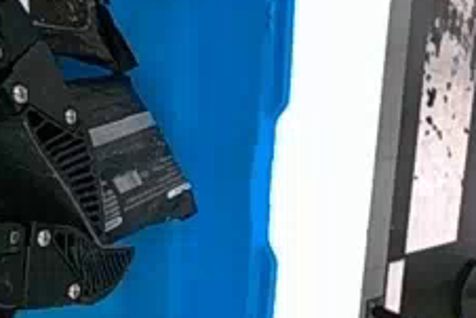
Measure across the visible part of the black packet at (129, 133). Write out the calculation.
Actual size ≈ 7.6 cm
Edge pixels: (115, 76), (152, 224)
Size in pixels = √((152 - 115)² + (224 - 76)²) = 153 px
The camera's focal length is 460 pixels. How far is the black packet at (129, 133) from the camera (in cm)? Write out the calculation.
Distance from the camera = focal length × actual size / size in pixels = 460 × 7.6 / 153 = 22.8 cm
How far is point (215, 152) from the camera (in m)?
0.275
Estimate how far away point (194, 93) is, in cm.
28.6
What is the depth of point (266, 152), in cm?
25.7
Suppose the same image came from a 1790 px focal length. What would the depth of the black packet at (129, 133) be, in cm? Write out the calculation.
Distance from the camera = focal length × actual size / size in pixels = 1790 × 7.6 / 153 = 88.9 cm
